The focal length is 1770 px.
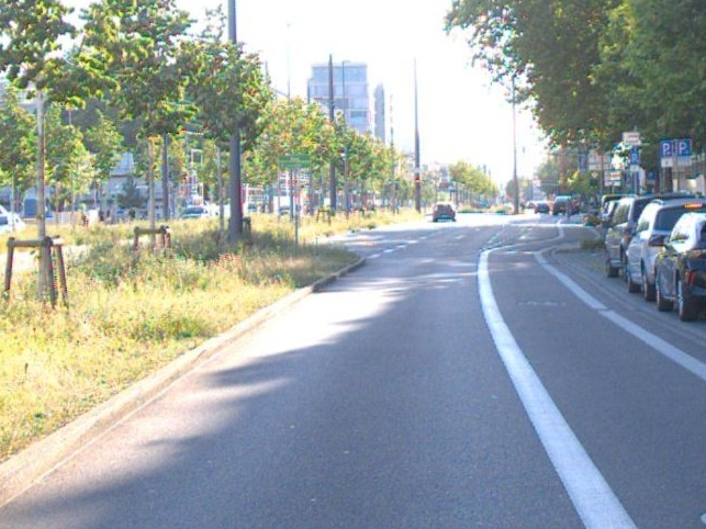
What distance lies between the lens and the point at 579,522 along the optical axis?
28.9 ft

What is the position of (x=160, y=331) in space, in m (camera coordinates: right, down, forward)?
(-2.12, 0.71, 19.82)

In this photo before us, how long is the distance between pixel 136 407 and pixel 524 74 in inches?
2485

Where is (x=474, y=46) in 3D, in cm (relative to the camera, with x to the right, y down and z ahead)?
(545, -933, 7904)

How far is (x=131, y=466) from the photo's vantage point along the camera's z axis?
35.7 ft

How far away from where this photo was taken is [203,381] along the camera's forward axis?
16.3 meters

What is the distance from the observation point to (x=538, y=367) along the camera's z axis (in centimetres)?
1752

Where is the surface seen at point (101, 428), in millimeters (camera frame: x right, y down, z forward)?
(-1682, 1048, 12064)

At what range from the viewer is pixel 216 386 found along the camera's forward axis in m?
15.7

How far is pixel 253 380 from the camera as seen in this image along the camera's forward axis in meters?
16.4

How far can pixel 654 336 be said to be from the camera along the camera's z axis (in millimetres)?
21425

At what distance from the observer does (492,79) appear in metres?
79.0

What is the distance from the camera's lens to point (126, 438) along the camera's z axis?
40.5 feet
